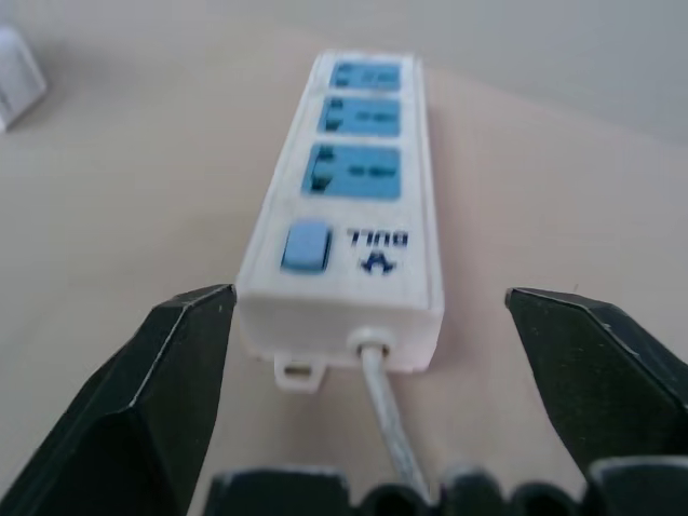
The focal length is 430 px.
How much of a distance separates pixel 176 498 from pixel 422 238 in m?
0.099

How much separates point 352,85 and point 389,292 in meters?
0.128

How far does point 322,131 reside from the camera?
0.183 metres

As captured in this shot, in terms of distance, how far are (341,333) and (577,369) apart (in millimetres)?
66

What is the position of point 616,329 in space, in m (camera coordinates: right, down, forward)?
(0.045, 0.012, 0.071)

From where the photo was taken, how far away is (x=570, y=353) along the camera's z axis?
0.258ft

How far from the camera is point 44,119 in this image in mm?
244

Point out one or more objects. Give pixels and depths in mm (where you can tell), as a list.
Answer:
- thin white cord [389,431]
- blue switch [305,246]: 128 mm

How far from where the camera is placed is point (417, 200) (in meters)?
0.151

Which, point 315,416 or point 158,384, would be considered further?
point 315,416

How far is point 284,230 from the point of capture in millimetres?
136

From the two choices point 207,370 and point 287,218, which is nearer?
point 207,370

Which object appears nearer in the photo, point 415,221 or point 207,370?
point 207,370

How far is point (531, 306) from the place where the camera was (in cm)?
9.3

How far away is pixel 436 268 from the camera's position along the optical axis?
13.1 cm

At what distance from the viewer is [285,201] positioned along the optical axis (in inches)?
5.77

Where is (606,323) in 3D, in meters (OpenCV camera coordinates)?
(0.044, 0.011, 0.072)

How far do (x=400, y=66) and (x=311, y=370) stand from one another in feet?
0.545
